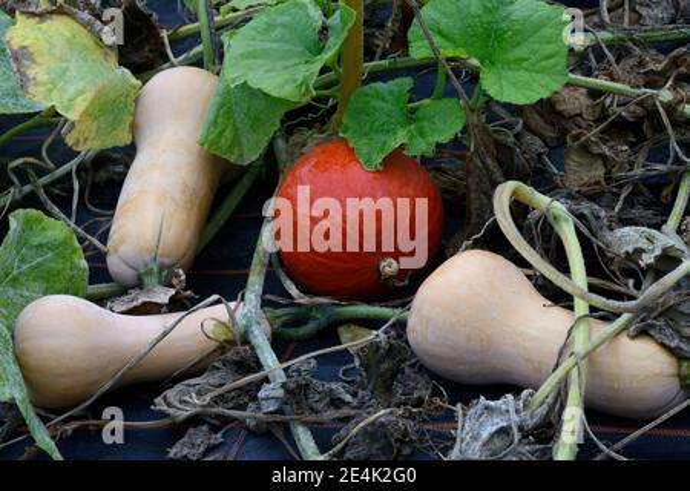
### whether the spot at <190, 210> is farther from the viewer than the thick green stem located at <580, 315>
Format: JSON
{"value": true}

### what depth is the yellowing leaf located at <75, 79> at
I need it in m. Format: JSON
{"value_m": 1.79}

### Could you work out the distance between the yellowing leaf located at <75, 79> and the thick green stem located at <580, 315> (m)? Format: JSON
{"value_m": 0.60}

### Determine whether the spot at <290, 88> or the spot at <529, 421> is closer to the camera. Format: JSON
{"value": "spot at <529, 421>"}

### What distance separates the butternut squash located at <106, 347> from the camera (m)? Format: JSON
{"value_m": 1.60}

### Estimate the camera's range to the red hokkaido pumpkin located at <356, 223>. I need it in m. Format: JSON
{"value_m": 1.72}

